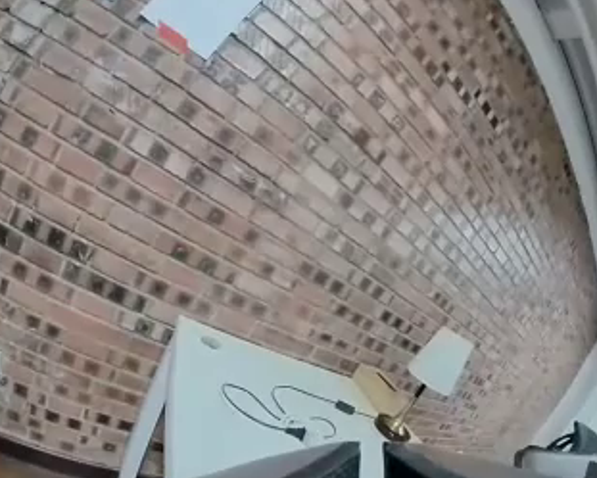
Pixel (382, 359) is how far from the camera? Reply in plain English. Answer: 107.7 cm.
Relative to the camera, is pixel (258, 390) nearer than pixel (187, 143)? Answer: yes
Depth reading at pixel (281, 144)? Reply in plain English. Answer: Around 80.6 cm.
